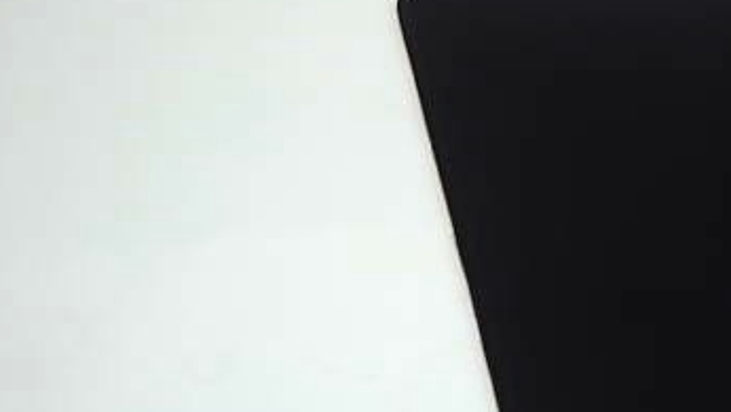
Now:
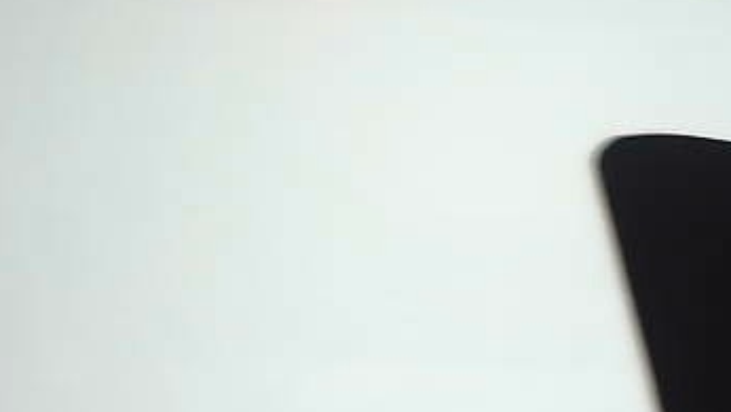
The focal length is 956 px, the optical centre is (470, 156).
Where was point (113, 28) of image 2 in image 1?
out of view
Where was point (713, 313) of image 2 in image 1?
[516, 150]
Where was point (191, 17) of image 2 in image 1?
out of view
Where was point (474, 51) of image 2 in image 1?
out of view
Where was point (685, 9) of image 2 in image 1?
out of view
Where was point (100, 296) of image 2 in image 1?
out of view
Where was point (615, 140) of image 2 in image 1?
out of view
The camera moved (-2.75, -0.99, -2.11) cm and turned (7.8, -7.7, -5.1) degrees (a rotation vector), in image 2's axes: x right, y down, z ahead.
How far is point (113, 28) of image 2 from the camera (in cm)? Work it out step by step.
In image 1: out of view, so can't triangulate
Estimated depth ≈ 47.7 cm
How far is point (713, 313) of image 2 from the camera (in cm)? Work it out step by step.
In image 1: (516, 150)
Lens distortion: small
With the camera's turn undone = (516, 150) rotated by (-7.8, 7.7, 5.1) degrees = (642, 292)
Parallax in x = 642 - 713 = -71 px
Pixels from centre = 642 - 470 = 172 px
Depth = (focal length * move right - pixels from centre * move ahead) / parallax = (956 * (-2.75) - 172 * (-2.11)) / (-71) = (-2629 - (-362.92)) / (-71) = -2266.08 / (-71) = 31.9 cm
